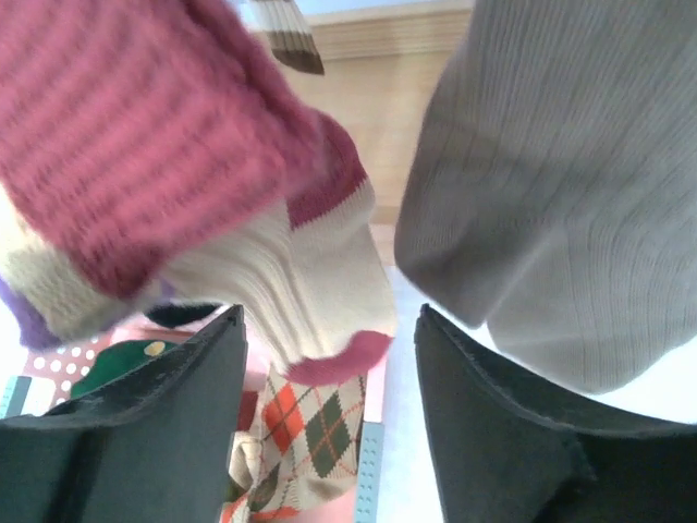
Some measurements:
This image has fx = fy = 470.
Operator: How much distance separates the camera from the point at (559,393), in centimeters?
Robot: 8.2 cm.
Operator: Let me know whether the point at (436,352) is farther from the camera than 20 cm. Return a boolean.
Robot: False
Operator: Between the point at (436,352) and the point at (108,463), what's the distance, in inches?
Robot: 3.6 in.
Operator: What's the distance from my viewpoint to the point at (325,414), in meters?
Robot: 0.322 m.
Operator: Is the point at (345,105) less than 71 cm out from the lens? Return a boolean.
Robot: True
